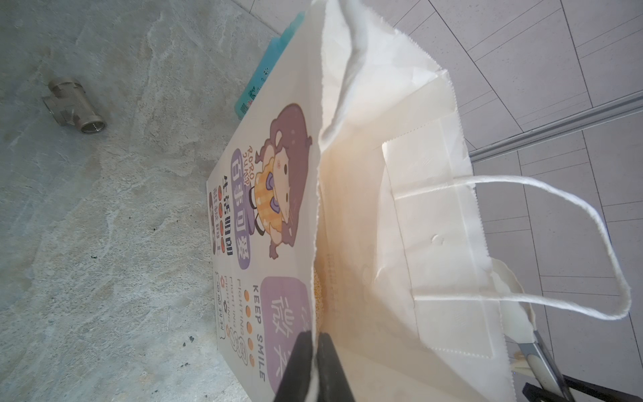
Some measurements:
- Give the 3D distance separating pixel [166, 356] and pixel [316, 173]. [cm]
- Estimated: 28.8 cm.
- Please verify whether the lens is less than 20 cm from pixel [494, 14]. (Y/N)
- N.
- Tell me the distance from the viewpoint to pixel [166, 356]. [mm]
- The camera is 255 mm from pixel [166, 356].
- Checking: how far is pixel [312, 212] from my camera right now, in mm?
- It's about 98 mm away.
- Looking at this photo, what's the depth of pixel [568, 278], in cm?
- Maybe 60.0 cm.
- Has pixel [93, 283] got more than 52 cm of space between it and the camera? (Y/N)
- N.
